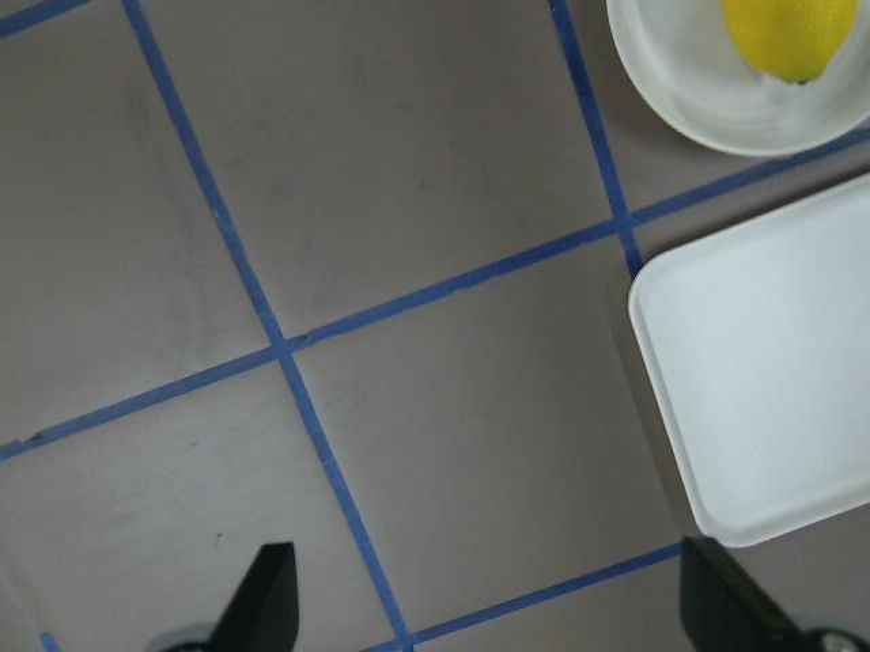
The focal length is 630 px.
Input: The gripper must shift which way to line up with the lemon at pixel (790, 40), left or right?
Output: right
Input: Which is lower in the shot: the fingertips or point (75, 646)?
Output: point (75, 646)
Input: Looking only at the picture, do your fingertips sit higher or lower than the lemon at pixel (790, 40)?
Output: lower
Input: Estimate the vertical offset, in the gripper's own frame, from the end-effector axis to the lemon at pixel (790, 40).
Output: 18.9 cm up
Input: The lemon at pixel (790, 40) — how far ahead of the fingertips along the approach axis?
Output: 19.5 cm
